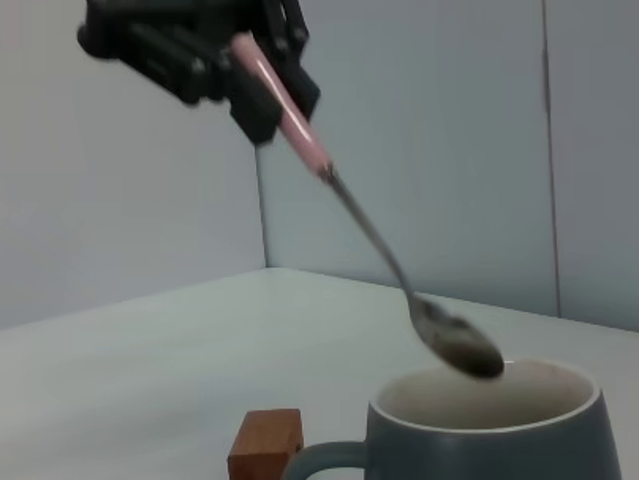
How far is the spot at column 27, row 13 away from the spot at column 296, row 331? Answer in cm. 38
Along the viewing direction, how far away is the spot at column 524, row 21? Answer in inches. 29
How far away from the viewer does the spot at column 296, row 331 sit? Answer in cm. 78
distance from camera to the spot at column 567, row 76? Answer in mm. 721
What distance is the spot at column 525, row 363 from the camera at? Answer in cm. 37
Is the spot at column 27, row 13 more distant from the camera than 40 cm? yes
